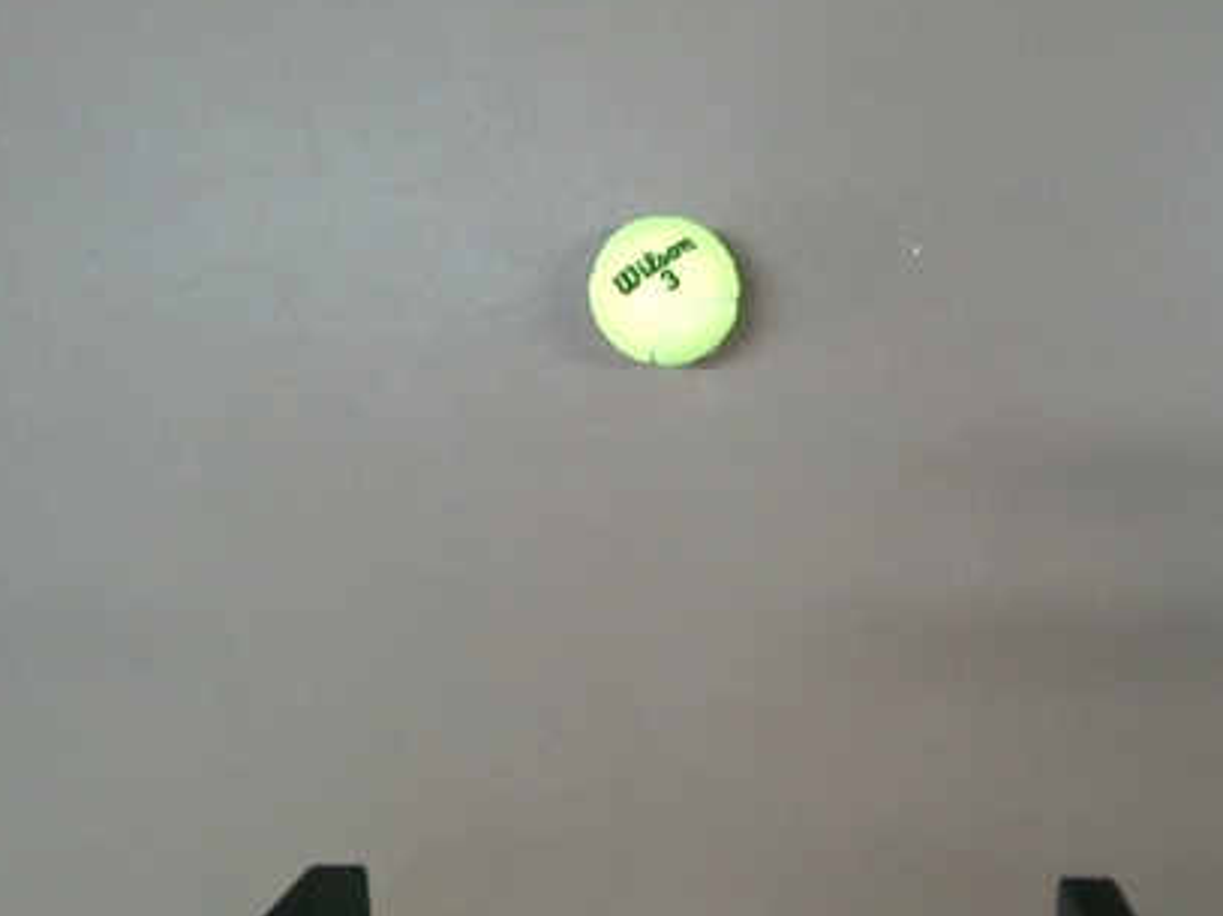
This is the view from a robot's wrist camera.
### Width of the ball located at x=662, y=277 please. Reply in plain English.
My estimate is 6.7 cm.

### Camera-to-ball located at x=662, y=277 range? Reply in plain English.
About 51.8 cm.

